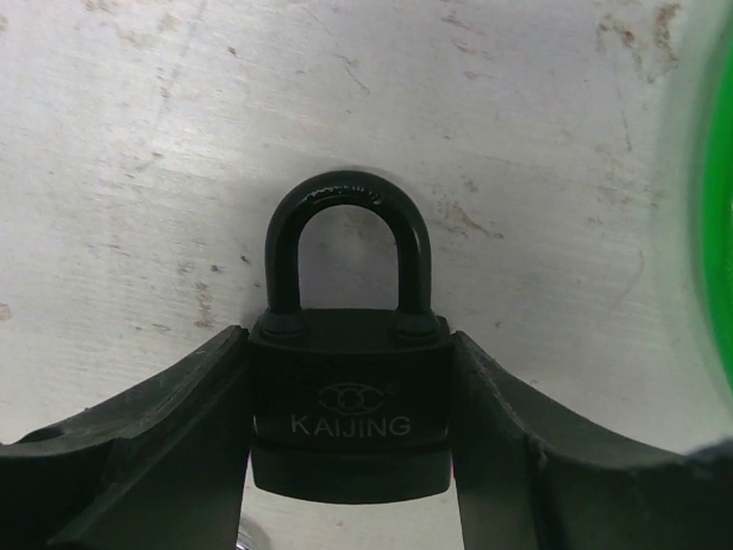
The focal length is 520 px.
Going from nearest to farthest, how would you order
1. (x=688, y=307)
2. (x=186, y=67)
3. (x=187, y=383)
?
1. (x=187, y=383)
2. (x=186, y=67)
3. (x=688, y=307)

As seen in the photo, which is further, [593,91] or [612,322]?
[612,322]

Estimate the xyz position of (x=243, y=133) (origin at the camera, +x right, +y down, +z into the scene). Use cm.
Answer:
(-3.0, -3.5, 12.8)

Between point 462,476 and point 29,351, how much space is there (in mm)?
136

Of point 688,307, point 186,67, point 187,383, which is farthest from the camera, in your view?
point 688,307

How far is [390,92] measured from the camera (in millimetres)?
122

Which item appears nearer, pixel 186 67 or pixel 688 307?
pixel 186 67

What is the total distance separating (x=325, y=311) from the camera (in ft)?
0.476

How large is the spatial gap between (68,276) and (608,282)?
15.3cm

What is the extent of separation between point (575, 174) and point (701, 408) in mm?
93

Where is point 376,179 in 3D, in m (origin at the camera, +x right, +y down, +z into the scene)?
(0.002, -0.023, 0.123)

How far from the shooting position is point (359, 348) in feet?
0.416

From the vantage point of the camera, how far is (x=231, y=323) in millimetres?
152

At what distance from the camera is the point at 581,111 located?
0.123 m

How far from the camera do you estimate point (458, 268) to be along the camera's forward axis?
0.143m

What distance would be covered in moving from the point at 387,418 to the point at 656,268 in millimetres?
85

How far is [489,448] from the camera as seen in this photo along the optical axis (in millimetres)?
89

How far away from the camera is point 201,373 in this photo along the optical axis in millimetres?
105

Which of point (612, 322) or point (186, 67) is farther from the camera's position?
point (612, 322)

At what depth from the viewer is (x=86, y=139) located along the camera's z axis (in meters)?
0.129

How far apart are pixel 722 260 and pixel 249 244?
0.399ft

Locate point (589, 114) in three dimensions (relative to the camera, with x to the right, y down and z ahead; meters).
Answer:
(0.054, -0.038, 0.124)
